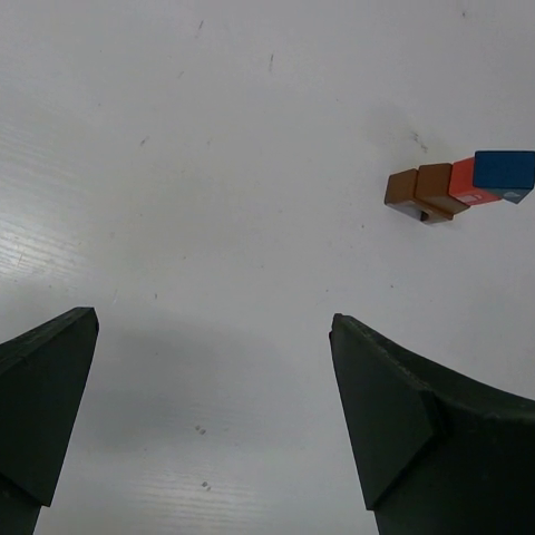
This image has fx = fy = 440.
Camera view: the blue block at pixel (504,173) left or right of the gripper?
right

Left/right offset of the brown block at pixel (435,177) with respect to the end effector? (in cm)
right 18.1cm

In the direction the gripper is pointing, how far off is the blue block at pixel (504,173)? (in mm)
183mm

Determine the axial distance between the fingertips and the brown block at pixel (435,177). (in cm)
21.8cm

